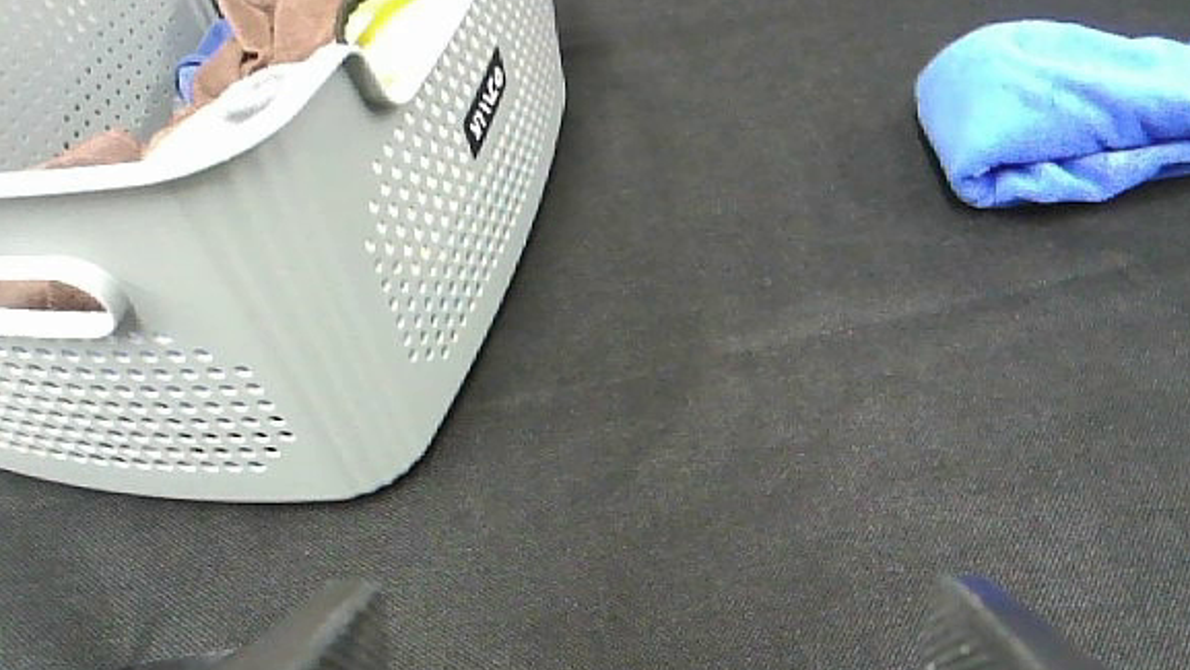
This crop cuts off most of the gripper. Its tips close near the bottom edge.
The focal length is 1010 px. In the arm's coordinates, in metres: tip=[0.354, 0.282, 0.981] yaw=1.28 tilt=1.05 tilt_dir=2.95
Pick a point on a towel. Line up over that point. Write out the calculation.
Towel: at (1038, 110)
Where the gripper would land: below the picture
Error right in the picture ≈ 0.157 m
Error up in the picture ≈ 0.360 m
Picture right, in the arm's axes = (cos(yaw), sin(yaw)) = (cos(1.28), sin(1.28)) = (0.287, 0.958)
Picture up, in the arm's axes = (-sin(yaw), cos(yaw)) = (-0.958, 0.287)
Move = error right × picture right + error up × picture up = 0.157 × (0.287, 0.958) + 0.360 × (-0.958, 0.287) = (-0.300, 0.254) m
Target = tip + move = (0.354, 0.282) + (-0.300, 0.254) = (0.054, 0.536) m
Distance to move = √((-0.300)² + 0.254²) = 0.393 m
Lined up before moving (within 0.02 m)? 0.393 ≥ 0.02, so no
